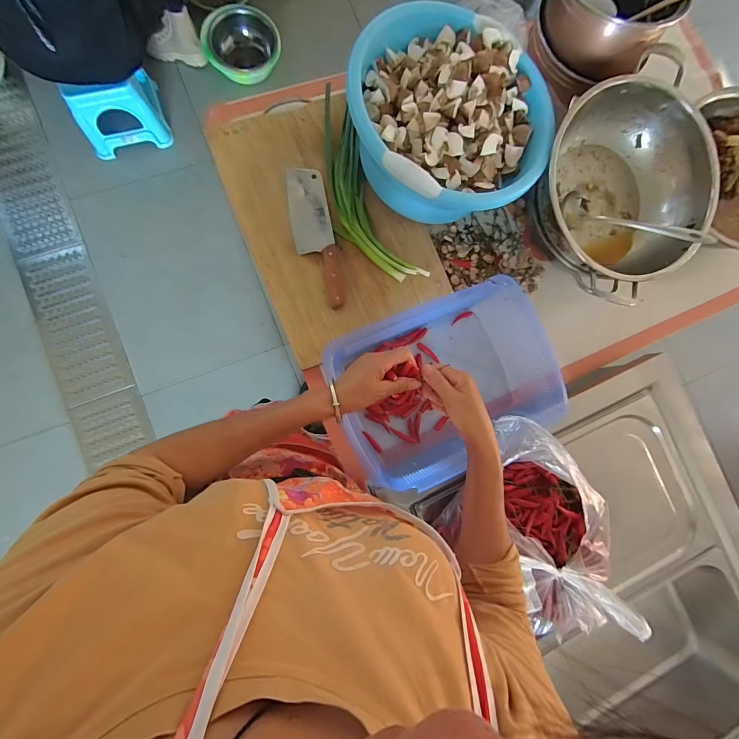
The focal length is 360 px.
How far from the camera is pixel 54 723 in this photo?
0.14 metres

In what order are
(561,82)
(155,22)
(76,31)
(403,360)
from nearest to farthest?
1. (403,360)
2. (561,82)
3. (76,31)
4. (155,22)

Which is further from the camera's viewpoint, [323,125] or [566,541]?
[323,125]

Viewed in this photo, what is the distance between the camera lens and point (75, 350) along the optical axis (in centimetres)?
124.7

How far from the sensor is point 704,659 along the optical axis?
0.78m

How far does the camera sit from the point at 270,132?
2.213 feet

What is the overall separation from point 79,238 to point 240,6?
0.99 metres

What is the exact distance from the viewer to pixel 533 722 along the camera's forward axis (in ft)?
0.68

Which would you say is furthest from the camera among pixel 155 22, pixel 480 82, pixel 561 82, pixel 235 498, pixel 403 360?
pixel 155 22

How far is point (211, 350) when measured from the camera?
1.37 meters

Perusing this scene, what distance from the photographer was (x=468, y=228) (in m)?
0.73

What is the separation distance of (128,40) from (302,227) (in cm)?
93.3

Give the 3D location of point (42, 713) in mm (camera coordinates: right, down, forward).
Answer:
(-132, 139, 144)

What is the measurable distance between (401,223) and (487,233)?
19.0 centimetres

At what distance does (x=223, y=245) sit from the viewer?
1.33m

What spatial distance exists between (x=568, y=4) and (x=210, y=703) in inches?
37.16

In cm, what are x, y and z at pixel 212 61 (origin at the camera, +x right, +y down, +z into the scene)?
(-57.2, -112.2, 130.1)

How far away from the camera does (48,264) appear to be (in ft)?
4.17

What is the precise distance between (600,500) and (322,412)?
0.44 metres

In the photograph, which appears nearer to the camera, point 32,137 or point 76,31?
point 76,31

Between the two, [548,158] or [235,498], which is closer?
[235,498]

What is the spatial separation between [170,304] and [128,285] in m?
0.15

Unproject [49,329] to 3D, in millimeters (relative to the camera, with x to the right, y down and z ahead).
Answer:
(-1129, -143, 1261)
